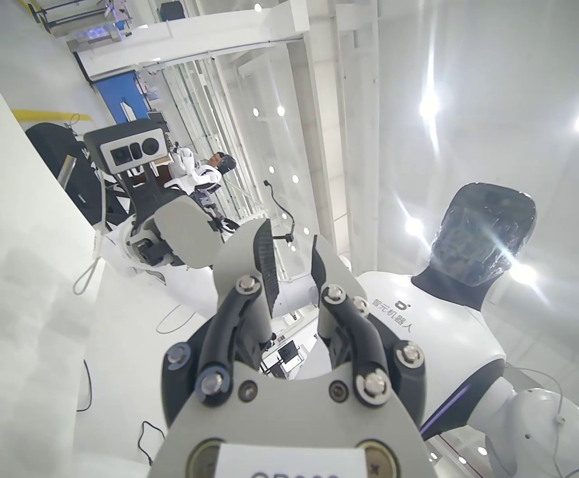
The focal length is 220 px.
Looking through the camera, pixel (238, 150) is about 6.11 meters away.
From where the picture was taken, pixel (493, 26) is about 1.98 meters away.
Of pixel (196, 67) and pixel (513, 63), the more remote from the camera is pixel (196, 67).
